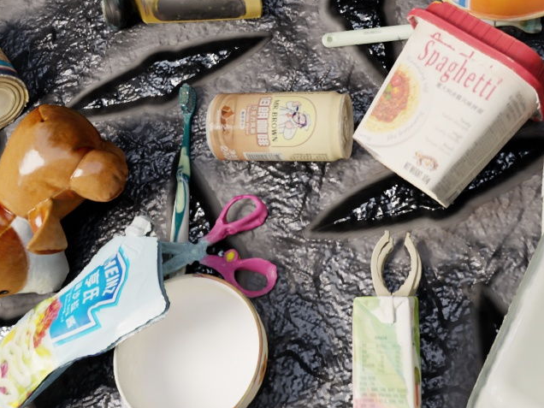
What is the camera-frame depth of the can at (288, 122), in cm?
66.0
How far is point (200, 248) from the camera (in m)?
0.637
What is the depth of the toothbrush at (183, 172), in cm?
68.4
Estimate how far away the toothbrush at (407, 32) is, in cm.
68.9
